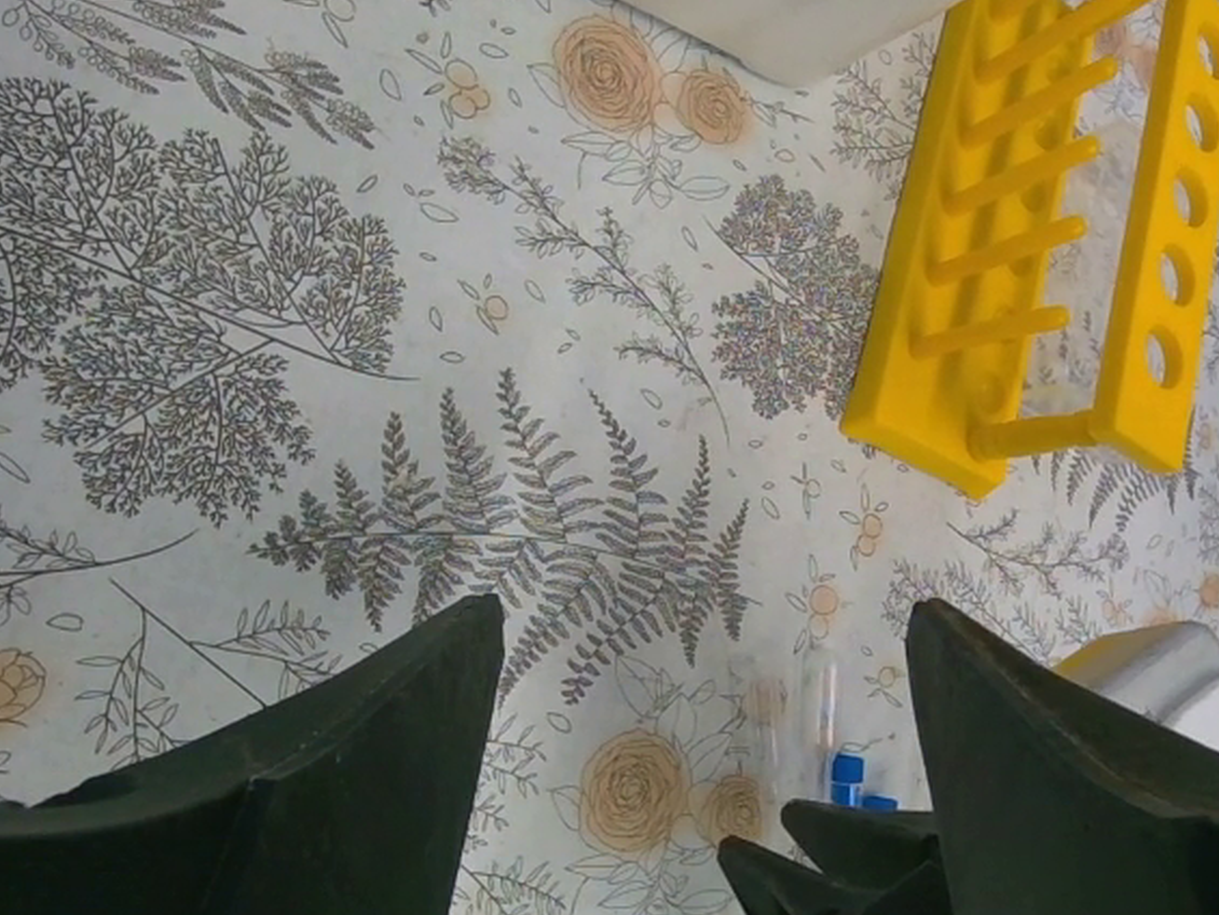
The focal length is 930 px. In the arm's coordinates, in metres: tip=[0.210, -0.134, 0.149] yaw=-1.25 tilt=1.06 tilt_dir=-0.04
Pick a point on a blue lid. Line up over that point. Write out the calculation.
Blue lid: pixel (846, 765)
Spot straight below the gripper: (451, 603)
Gap right in the image ≈ 0.141 m
Gap up in the image ≈ -0.060 m
Image right, in the arm's axes = (cos(yaw), sin(yaw)) = (cos(-1.25), sin(-1.25)) = (0.315, -0.949)
Image up, in the arm's axes = (-sin(yaw), cos(yaw)) = (0.949, 0.315)
Move = gap right × image right + gap up × image up = 0.141 × (0.315, -0.949) + (-0.060) × (0.949, 0.315) = (-0.013, -0.153) m
Target = tip + move = (0.210, -0.134) + (-0.013, -0.153) = (0.197, -0.287) m
Distance to move = √((-0.013)² + (-0.153)²) = 0.154 m
Lined up before moving (within 0.02 m)? 0.154 ≥ 0.02, so no
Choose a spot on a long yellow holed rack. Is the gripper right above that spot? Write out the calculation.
Long yellow holed rack: pixel (980, 225)
Spot straight below the gripper: (451, 603)
Gap right in the image ≈ 0.209 m
Gap up in the image ≈ 0.153 m
Image right, in the arm's axes = (cos(yaw), sin(yaw)) = (cos(-1.25), sin(-1.25)) = (0.315, -0.949)
Image up, in the arm's axes = (-sin(yaw), cos(yaw)) = (0.949, 0.315)
Move = gap right × image right + gap up × image up = 0.209 × (0.315, -0.949) + 0.153 × (0.949, 0.315) = (0.211, -0.150) m
Target = tip + move = (0.210, -0.134) + (0.211, -0.150) = (0.421, -0.284) m
Distance to move = √(0.211² + (-0.150)²) = 0.259 m
Lined up (within 0.02 m)? 0.259 ≥ 0.02, so no
